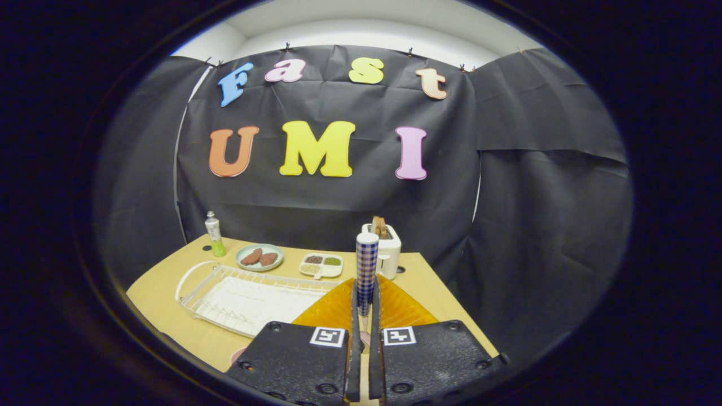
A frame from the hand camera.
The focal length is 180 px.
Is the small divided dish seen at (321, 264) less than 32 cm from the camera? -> no
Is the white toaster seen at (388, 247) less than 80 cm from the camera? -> yes
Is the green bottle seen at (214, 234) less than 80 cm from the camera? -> yes
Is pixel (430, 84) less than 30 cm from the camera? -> no
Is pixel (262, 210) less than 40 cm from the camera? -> no
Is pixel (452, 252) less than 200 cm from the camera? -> yes
